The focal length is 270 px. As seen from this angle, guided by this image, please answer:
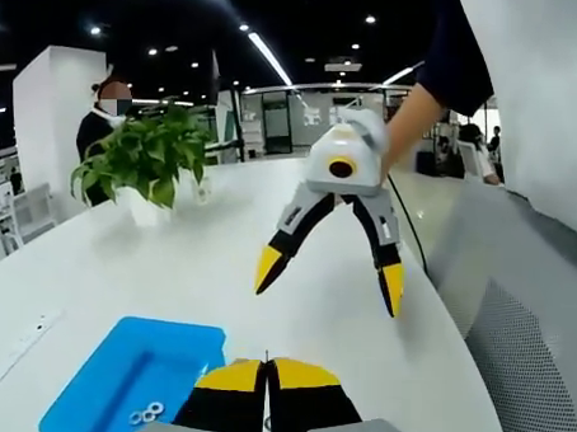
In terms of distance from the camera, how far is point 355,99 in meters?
5.386

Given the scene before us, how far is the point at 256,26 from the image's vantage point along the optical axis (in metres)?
3.360

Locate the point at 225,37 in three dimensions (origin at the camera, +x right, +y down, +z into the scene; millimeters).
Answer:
(-925, -2903, 3540)

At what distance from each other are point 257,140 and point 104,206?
4.875 metres

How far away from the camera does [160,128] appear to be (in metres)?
0.586

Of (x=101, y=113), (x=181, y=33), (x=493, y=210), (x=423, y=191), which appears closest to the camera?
(x=493, y=210)

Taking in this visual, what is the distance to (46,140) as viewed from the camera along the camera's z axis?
1905mm

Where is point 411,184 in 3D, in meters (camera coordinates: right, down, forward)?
(2.205, -0.586, 4.451)

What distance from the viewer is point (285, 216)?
0.940 feet

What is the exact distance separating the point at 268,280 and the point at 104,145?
0.641 metres

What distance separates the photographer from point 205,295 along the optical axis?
1.183 feet

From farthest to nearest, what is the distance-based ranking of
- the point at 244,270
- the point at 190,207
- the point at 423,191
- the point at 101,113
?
the point at 423,191 → the point at 101,113 → the point at 190,207 → the point at 244,270

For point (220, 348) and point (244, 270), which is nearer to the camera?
point (220, 348)

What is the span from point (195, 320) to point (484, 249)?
1.314 ft

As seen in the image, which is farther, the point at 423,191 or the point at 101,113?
the point at 423,191

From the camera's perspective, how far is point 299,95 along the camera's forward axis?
5.358m

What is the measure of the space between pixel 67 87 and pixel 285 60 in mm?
4010

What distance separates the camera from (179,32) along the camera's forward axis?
3032 mm

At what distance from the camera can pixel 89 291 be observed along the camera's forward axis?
0.360m

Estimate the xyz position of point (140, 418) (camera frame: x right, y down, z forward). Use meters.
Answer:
(-0.127, 0.177, 0.158)

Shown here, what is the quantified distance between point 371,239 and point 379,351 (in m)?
0.119

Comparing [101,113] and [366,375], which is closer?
[366,375]

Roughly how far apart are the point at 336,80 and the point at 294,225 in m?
6.004
